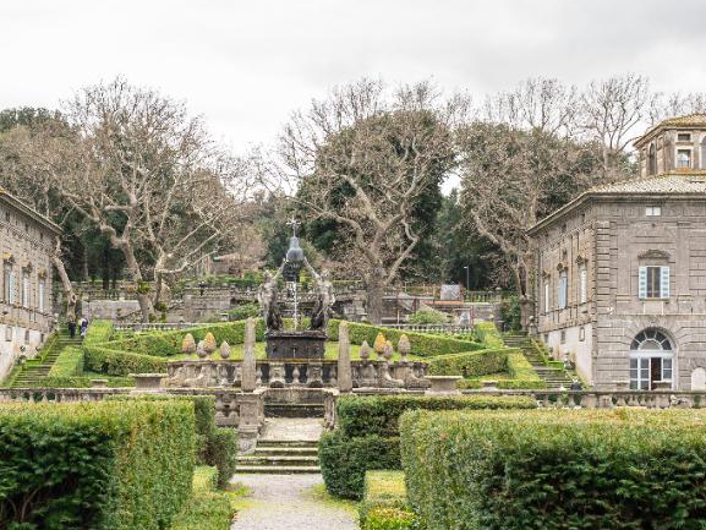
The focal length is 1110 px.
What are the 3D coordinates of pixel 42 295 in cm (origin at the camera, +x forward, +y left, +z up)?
(5121, 1458, -144)

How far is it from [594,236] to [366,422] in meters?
26.5

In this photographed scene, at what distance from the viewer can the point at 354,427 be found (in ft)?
59.9

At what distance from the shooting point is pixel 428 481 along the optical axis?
8.21 metres

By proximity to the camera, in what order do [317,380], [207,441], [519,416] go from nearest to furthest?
[519,416] < [207,441] < [317,380]

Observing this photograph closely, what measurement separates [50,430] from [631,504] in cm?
313

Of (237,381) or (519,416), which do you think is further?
(237,381)

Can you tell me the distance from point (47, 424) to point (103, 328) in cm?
4179

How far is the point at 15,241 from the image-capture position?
44.9m

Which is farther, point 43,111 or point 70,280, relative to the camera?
point 43,111

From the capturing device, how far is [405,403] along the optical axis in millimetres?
18156

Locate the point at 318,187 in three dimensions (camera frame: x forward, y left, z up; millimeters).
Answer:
(55483, 1743, 3883)

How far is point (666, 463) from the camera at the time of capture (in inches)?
227

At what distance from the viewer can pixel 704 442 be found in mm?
5866

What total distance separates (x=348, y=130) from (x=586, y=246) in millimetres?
15808

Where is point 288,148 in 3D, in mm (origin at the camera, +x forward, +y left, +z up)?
(55833, 3307, 5902)

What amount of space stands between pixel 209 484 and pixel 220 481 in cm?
464

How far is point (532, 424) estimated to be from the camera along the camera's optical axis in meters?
6.44

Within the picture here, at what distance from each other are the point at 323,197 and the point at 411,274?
8.78 m

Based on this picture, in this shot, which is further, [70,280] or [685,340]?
[70,280]

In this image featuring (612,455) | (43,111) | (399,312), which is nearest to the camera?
(612,455)

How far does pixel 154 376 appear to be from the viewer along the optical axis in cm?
2290

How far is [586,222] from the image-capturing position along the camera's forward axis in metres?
43.9
